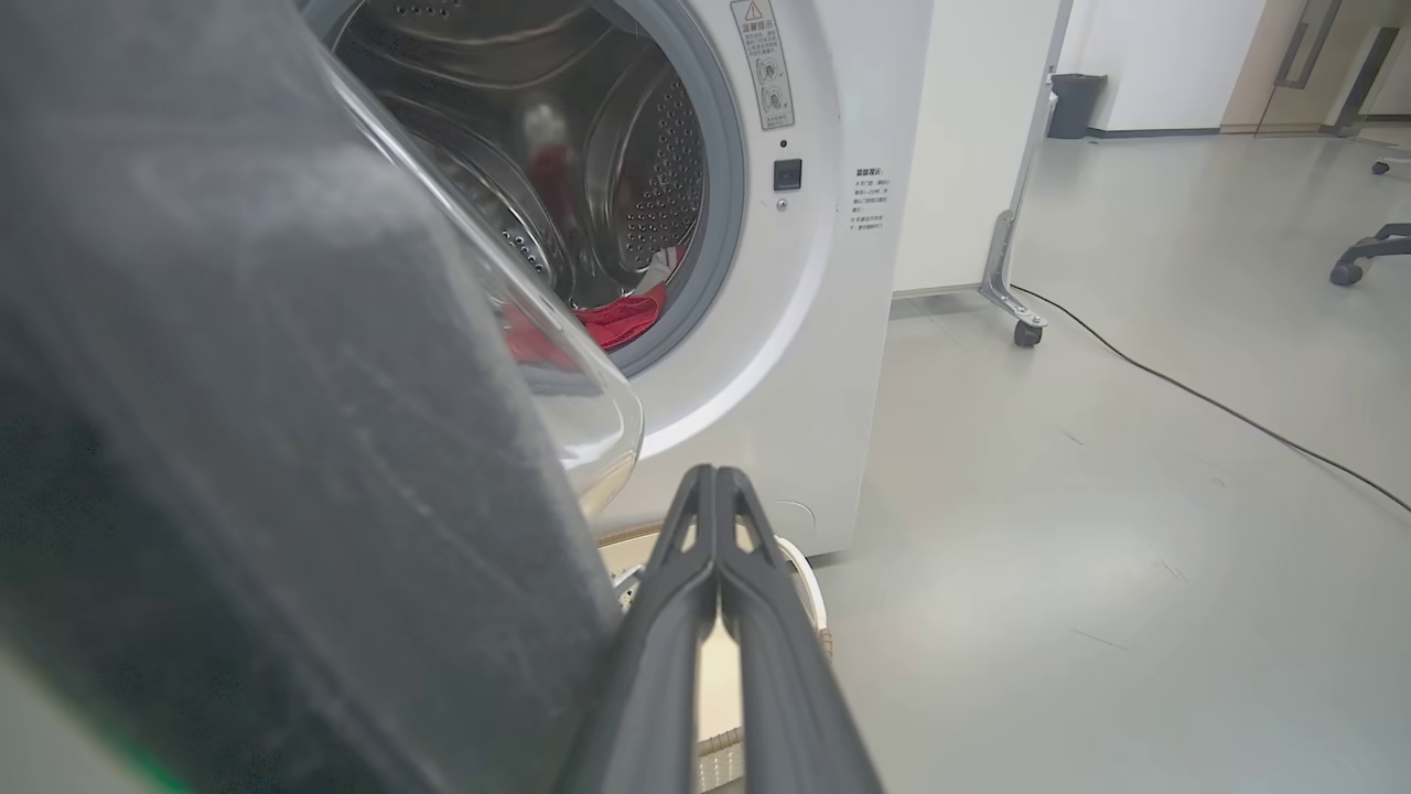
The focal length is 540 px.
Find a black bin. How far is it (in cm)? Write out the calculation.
Position in the image: (1075, 104)
Edge pixels: (1073, 138), (1079, 74)
Apparent span = sqrt((1079 - 1073)^2 + (138 - 74)^2) = 64 px
Physical span ≈ 24.2 cm
Depth = focal length * physical span / apparent span = 540 * 24.2 / 64 = 204.2 cm
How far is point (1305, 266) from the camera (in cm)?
137.6
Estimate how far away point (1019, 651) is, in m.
0.595
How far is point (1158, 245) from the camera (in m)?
1.431
